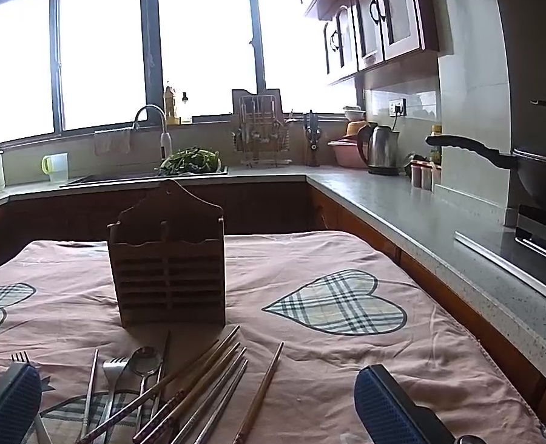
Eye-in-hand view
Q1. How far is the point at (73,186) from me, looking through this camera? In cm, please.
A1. 153.4 centimeters

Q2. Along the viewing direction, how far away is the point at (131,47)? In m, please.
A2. 2.086 meters

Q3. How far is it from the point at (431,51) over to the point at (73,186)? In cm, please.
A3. 154.7 centimeters

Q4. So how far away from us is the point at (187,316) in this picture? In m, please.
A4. 0.464 meters

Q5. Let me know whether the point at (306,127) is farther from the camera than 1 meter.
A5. yes

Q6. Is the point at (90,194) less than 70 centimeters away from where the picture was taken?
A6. no

